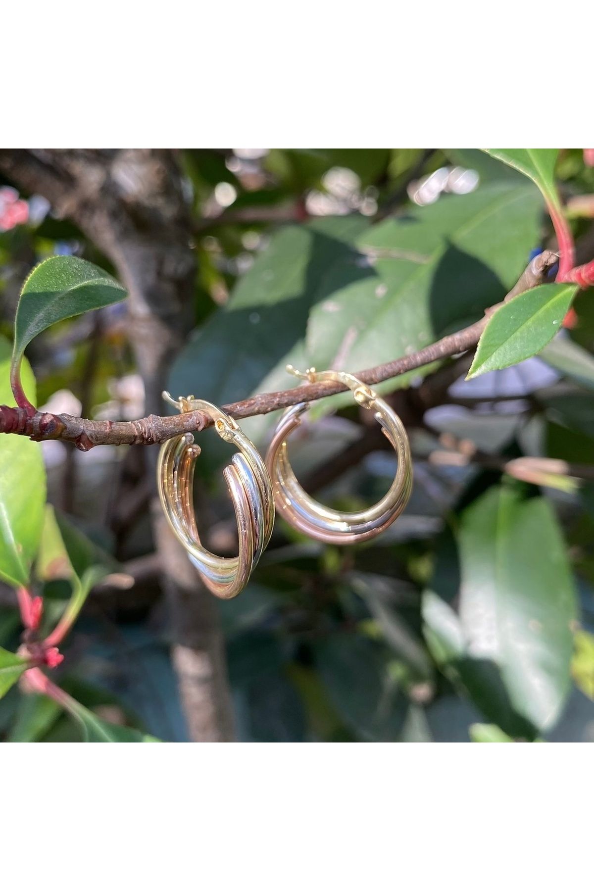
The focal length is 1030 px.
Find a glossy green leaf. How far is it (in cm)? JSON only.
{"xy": [508, 610], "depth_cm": 25.7}
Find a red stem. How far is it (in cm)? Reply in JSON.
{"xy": [562, 240], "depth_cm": 17.3}
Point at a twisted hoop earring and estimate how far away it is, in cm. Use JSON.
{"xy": [240, 492], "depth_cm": 16.3}
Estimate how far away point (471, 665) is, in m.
0.250
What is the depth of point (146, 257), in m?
0.253
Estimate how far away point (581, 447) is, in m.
0.329
